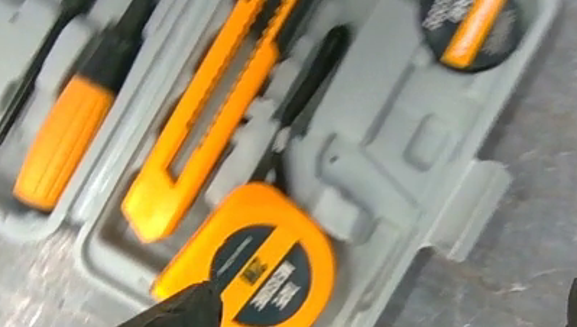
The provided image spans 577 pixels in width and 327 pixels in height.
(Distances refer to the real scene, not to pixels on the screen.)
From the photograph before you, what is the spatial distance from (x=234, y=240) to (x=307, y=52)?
0.085m

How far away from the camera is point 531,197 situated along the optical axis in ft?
0.873

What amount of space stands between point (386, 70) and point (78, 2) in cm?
12.6

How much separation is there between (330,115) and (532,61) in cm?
9.5

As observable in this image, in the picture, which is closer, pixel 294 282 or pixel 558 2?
pixel 294 282

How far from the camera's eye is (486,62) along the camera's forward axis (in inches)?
9.96

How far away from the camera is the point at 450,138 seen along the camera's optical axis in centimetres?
26.3

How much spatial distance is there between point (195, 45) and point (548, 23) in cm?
15.2

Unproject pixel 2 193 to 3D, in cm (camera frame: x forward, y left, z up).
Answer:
(28.0, 11.6, -1.3)

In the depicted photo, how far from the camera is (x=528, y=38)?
24.8 centimetres

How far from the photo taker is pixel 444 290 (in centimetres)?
26.9

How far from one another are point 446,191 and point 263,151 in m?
0.076

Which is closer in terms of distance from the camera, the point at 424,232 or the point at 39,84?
the point at 424,232

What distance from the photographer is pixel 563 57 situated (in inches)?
10.53

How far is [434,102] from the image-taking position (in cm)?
26.2

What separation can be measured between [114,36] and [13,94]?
0.156ft

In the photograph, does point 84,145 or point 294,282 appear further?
point 84,145

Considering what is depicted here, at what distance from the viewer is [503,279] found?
26.6 cm

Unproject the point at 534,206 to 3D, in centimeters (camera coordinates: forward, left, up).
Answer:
(26.6, -11.0, -1.9)

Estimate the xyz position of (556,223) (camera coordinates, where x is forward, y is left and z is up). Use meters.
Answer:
(0.264, -0.120, -0.026)

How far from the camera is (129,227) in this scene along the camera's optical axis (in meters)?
0.270
